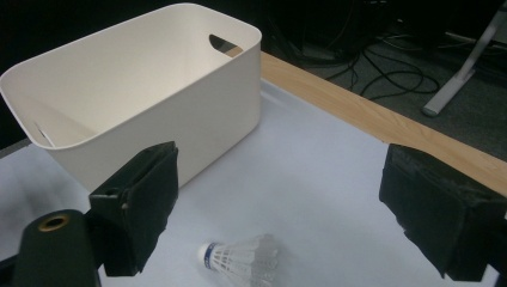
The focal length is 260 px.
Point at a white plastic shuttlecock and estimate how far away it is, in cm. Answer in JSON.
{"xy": [243, 260], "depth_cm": 23.4}
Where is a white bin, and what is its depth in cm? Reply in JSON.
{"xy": [136, 87], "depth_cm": 40.7}
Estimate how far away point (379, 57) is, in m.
1.640
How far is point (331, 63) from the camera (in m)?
1.617
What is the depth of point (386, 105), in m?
1.351
